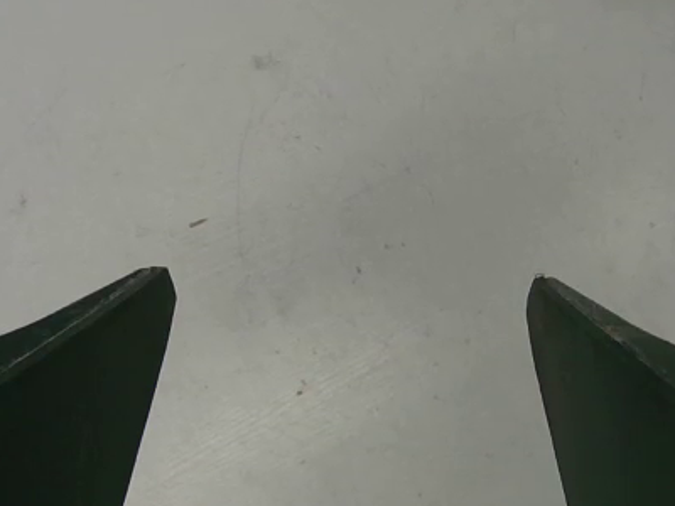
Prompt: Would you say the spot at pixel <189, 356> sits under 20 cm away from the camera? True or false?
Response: False

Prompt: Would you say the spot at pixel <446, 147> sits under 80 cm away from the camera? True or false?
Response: True

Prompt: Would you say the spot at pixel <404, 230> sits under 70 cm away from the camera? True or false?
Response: True

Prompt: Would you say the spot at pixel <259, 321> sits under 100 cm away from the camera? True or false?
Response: True

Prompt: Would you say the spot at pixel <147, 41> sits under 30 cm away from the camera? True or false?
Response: False

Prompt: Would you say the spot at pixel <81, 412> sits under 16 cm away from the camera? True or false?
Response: True

